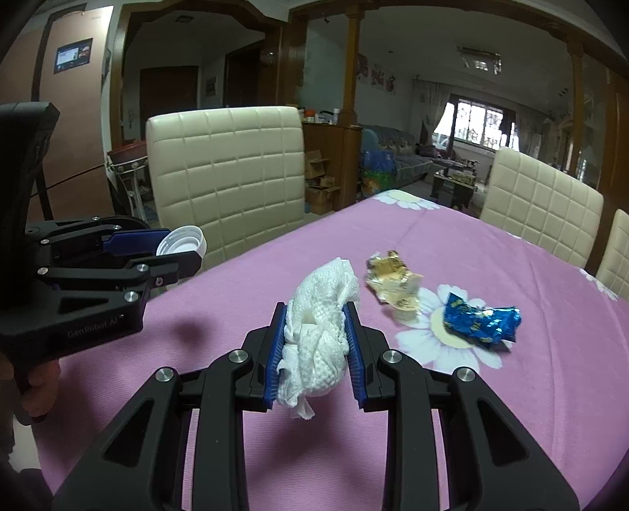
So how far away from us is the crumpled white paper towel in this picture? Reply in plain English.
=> 9.8cm from the camera.
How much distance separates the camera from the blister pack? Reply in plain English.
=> I don't see any blister pack in this image.
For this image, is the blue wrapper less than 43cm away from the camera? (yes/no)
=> Yes.
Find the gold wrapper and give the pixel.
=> (394, 286)
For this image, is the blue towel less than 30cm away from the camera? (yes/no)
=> I can't spot any blue towel.
